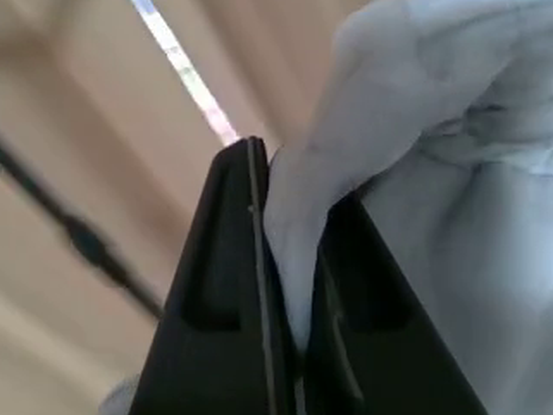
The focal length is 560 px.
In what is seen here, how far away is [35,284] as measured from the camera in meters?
0.816

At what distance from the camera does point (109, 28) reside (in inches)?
23.19

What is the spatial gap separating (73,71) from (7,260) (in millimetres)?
304

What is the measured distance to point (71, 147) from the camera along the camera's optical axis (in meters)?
0.687

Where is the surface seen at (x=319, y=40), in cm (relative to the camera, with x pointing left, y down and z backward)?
(-5.2, -20.9, -69.9)

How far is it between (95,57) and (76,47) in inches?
0.91

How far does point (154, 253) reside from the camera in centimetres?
85.2

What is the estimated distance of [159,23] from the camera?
1.917ft

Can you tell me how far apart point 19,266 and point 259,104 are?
417 mm

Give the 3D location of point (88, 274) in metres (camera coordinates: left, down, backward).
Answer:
(0.294, 0.104, -0.864)

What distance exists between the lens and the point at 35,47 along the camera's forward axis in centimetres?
60.3

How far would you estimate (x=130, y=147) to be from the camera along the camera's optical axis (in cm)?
73.9

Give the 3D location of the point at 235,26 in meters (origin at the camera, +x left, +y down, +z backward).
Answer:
(0.050, -0.215, -0.657)

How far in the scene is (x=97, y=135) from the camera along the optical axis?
2.309 feet

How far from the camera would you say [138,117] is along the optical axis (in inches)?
27.33
